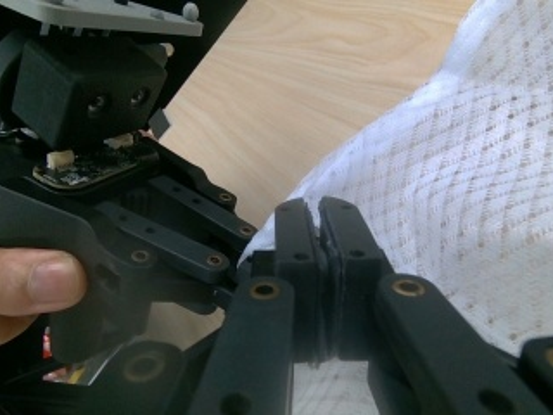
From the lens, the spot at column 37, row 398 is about 119.9 centimeters away.
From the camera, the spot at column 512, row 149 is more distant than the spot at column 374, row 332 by 6.1 centimeters.
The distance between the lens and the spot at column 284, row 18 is 31.2 centimeters.
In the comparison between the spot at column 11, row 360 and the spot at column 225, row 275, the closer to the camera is the spot at column 225, row 275.
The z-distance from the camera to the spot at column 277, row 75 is 28.1 centimeters.
